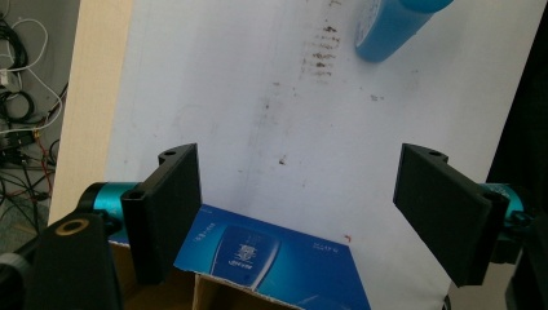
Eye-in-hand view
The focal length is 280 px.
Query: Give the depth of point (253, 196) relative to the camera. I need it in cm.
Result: Roughly 38 centimeters
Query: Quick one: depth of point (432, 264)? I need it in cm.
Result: Roughly 37 centimeters
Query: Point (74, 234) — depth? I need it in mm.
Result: Roughly 62 millimeters
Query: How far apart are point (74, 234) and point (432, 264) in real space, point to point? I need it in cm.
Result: Roughly 42 centimeters
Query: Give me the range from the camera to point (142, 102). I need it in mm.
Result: Roughly 386 millimeters
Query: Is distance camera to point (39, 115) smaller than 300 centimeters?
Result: Yep
